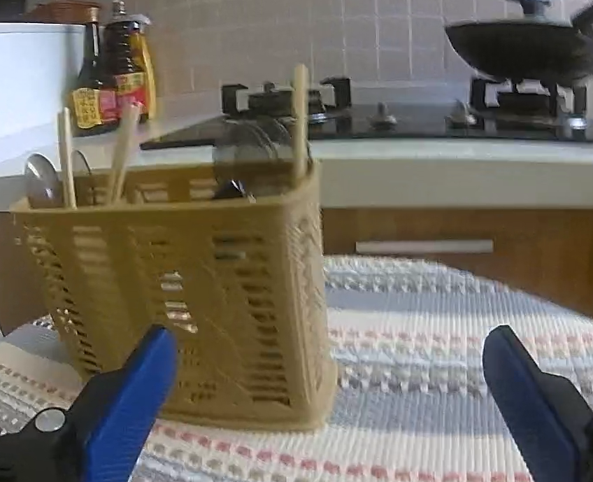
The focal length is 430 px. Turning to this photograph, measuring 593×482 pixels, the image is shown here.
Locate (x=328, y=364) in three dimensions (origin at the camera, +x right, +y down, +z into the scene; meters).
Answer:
(0.019, 0.078, 0.262)

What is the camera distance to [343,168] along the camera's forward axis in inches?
15.99

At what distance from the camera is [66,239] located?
0.21 m

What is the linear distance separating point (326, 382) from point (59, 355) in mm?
239

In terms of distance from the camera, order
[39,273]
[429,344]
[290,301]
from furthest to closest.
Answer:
[429,344]
[39,273]
[290,301]

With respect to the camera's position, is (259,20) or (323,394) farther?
(259,20)

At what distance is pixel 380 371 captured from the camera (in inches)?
11.10

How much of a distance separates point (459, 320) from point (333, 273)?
13.6cm

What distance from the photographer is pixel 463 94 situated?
2.895 ft

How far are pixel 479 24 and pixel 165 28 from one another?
0.77 m

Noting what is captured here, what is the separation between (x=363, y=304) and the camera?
359 millimetres

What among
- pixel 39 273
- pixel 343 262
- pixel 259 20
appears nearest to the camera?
pixel 39 273

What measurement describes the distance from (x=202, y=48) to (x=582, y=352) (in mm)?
1000

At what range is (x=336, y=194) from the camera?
1.374 ft

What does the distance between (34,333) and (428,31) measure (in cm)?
93.2

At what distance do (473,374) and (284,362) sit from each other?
0.13 metres

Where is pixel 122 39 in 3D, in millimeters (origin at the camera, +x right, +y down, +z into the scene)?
(-401, -445, 839)

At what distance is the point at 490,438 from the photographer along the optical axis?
0.21 meters

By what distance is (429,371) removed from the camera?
0.27 meters

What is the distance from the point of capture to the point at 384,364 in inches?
11.30

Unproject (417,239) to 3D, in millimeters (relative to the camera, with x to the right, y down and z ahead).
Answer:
(124, -1, 434)

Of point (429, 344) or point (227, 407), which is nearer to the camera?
point (227, 407)
